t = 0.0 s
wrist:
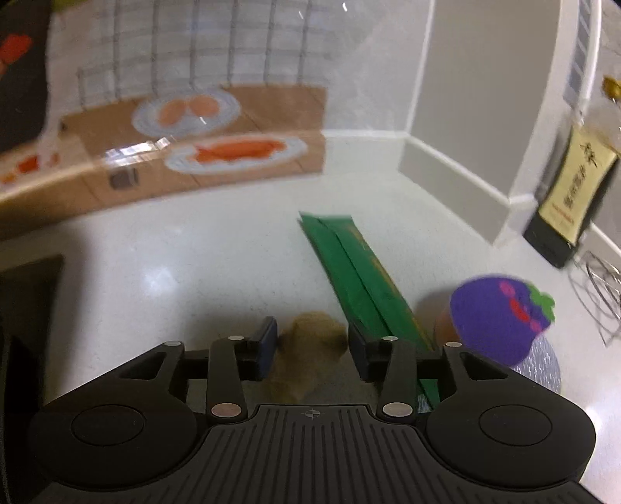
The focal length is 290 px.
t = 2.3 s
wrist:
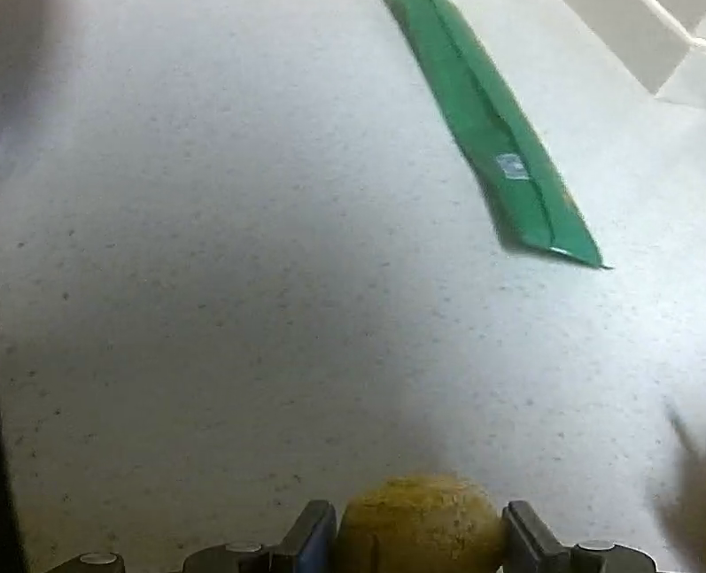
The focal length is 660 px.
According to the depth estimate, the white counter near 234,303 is 22.3 cm from the camera.
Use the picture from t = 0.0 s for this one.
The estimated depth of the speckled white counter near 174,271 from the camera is 21.2 cm.
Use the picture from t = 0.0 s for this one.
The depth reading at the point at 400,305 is 19.5 cm.
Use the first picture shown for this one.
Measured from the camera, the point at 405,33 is 29.0 cm away.
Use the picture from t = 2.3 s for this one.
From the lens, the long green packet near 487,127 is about 32.2 cm away.
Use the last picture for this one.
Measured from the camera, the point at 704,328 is 30.4 cm away.
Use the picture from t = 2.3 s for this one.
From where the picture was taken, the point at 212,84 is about 29.2 cm away.
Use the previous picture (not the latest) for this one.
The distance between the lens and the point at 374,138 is 37.3 cm.
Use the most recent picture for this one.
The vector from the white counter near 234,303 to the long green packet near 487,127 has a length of 16.9 cm.
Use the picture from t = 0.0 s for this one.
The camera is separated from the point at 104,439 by 4.0 cm.
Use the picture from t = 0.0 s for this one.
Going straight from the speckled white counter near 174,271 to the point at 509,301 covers 24.9 cm.
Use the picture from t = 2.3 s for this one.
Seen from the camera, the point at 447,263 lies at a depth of 26.9 cm.
